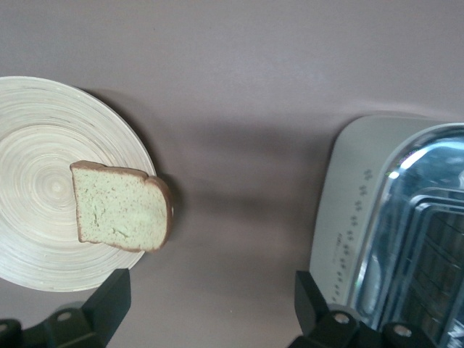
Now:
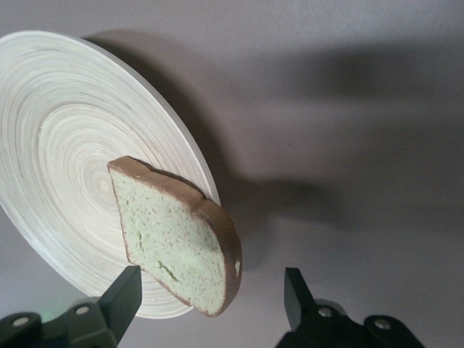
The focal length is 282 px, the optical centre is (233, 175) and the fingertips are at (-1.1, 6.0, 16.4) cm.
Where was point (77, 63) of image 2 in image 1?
[56, 97]
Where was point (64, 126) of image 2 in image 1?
[24, 142]
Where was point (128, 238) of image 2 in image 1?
[83, 220]
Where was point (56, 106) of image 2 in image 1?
[21, 127]
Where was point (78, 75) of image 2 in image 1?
[53, 105]
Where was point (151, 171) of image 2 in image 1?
[105, 166]
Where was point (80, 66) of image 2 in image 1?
[58, 99]
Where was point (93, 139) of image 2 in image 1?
[52, 150]
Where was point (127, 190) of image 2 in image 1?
[88, 180]
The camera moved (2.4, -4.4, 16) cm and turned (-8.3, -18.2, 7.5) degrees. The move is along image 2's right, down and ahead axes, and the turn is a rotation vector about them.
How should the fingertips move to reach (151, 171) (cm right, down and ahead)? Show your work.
In image 1: (105, 166)
Lens distortion: small
Corrected for the turn = (105, 166) rotated by (8.3, 18.2, -7.5) degrees = (199, 137)
Parallax in x = 199 - 151 = 48 px
Pixels from centre = 199 - 233 = -34 px
Depth = (focal length * move right - pixels from centre * move ahead) / parallax = (282 * 2.4 - (-34) * 16) / 48 = (676.8 - (-544)) / 48 = 1220.8 / 48 = 25.4 cm
Right of the camera = (x - centre x) * depth / focal length = (151 - 233) * 25.4 / 282 = -7.4 cm
Down from the camera = (y - centre y) * depth / focal length = (171 - 175) * 25.4 / 282 = -0.4 cm
Offset = (right, down, depth) - fingertips = (-7.4, -0.4, 25.4) - (-1.1, 6.0, 16.4) = (-6.3, -6.4, 9.0) cm
Is that point where the fingertips would close? no
